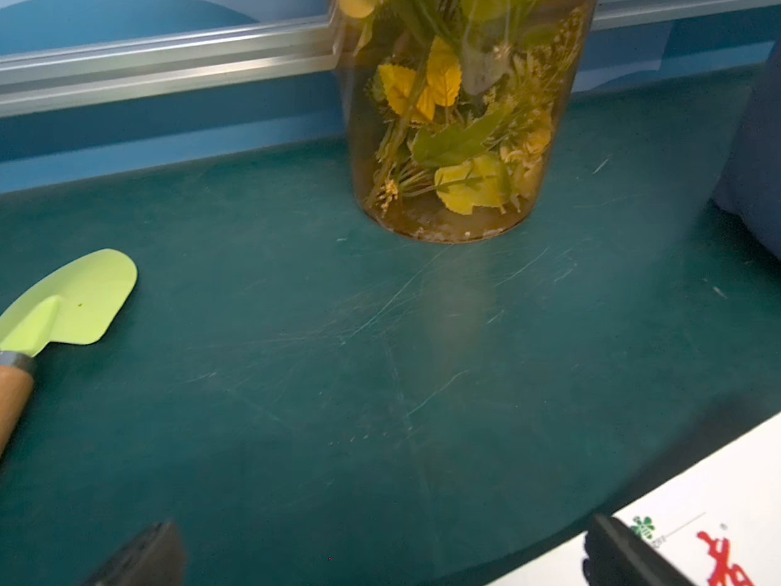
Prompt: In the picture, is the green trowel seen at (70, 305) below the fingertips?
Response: no

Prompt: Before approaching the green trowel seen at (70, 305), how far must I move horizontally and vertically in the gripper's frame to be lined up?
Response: left 17.7cm; down 3.4cm

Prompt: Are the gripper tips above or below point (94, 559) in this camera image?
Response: above

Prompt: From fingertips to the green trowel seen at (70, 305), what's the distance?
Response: 22.7cm

